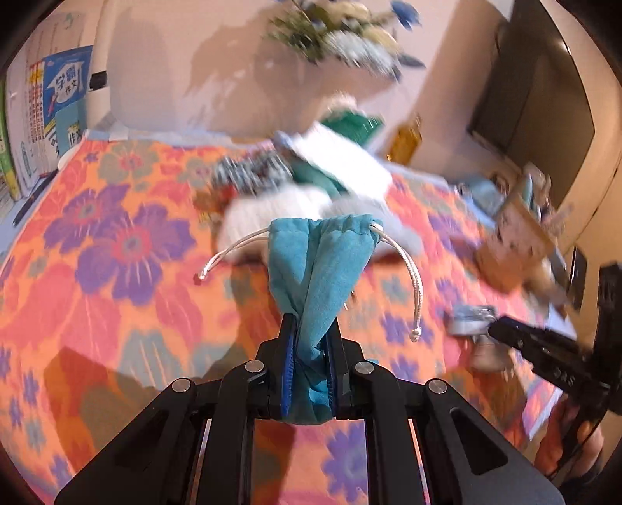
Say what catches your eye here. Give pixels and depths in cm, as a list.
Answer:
- orange cloth (116,272): 14.3 cm
- teal drawstring pouch (318,272): 12.7 cm

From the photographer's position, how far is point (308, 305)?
11.6 centimetres

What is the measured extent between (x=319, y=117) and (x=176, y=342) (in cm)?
32.6

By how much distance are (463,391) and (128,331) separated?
10.40 inches

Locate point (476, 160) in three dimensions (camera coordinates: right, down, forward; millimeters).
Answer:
(506, -299, 543)

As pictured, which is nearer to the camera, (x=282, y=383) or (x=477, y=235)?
(x=282, y=383)

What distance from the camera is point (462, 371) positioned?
166 mm

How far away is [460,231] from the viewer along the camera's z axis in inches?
13.66

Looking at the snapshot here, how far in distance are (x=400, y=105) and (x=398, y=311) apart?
0.45 meters

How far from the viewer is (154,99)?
0.960 ft

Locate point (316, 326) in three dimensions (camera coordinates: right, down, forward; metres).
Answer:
(0.004, 0.031, 0.108)

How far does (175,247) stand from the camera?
177 millimetres

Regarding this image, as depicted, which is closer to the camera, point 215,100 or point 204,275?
point 204,275

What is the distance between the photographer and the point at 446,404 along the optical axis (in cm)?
5.2

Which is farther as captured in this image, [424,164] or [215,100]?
[424,164]

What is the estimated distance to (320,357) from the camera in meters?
0.10

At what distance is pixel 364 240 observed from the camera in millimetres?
138

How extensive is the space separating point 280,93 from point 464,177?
0.58 m
